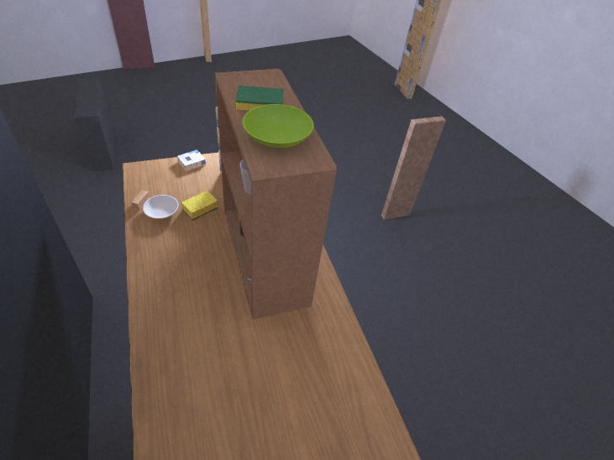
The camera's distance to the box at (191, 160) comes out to 1.602 m.
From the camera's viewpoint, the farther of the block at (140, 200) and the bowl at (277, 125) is the block.
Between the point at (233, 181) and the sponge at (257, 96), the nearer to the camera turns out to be the sponge at (257, 96).
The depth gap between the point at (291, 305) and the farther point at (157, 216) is 0.222 m.
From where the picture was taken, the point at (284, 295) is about 1.139 m away.
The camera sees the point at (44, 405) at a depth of 1.280 m.
